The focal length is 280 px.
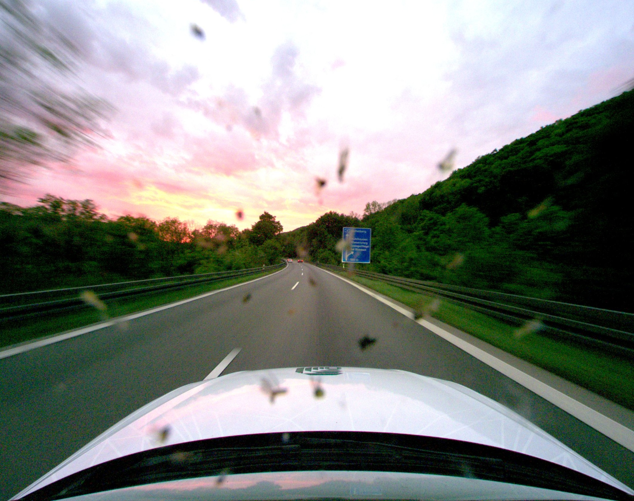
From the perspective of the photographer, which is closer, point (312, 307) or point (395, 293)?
point (312, 307)

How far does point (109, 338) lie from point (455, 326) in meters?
7.60

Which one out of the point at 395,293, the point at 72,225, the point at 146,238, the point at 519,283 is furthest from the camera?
the point at 72,225

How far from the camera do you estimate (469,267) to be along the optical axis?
737 inches

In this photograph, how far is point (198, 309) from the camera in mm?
9369

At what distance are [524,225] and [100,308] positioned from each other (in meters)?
56.3

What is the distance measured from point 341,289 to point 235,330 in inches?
402

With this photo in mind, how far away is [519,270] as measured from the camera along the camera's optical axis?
14.8m

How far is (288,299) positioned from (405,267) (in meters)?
20.7

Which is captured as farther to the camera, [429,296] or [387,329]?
[429,296]

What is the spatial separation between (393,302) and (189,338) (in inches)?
295

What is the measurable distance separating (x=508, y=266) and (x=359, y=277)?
9972 mm

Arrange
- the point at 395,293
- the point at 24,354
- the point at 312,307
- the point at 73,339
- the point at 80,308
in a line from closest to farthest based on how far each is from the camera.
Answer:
the point at 24,354, the point at 73,339, the point at 80,308, the point at 312,307, the point at 395,293

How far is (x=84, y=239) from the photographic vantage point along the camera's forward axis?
72.8 m

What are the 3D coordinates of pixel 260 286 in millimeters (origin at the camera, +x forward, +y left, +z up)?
(18024, 3639, -2315)

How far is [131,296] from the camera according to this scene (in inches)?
365

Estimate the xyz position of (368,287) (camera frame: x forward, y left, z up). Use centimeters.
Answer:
(1728, -316, -225)

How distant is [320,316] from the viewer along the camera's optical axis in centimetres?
787

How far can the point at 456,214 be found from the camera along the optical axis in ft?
118

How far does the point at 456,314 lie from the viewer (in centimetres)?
689

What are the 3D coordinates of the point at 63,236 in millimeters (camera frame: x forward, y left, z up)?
(67340, 60968, 3259)

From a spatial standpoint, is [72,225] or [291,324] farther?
[72,225]

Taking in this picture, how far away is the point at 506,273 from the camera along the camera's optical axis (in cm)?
1519
